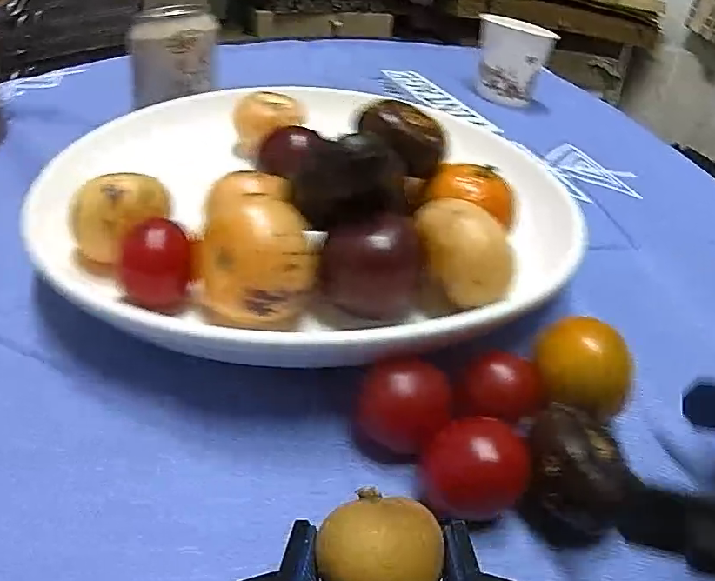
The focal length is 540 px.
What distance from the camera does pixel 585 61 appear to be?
143.7cm

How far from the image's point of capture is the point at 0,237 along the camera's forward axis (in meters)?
0.248

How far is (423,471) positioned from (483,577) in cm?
5.4

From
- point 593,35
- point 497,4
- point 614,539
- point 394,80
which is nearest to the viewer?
point 614,539

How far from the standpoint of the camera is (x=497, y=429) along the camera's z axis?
0.462 ft

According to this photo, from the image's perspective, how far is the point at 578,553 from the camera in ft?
0.446

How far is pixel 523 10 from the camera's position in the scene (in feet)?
4.167

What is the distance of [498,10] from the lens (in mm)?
1254

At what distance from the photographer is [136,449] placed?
0.504 feet

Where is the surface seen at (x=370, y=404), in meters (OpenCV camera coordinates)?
(0.004, 0.032, 0.149)

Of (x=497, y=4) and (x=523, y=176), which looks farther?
(x=497, y=4)

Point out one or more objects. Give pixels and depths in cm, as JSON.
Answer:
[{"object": "tan fruit", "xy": [379, 551], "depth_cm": 9.7}]

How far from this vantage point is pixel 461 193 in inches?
8.70

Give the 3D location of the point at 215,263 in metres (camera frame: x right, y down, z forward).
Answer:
(-0.046, -0.010, 0.170)

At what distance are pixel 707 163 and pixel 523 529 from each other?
134.3 cm

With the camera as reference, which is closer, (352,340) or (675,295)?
(352,340)

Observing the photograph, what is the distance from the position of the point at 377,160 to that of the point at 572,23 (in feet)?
4.919

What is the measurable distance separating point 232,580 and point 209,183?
21.4 centimetres
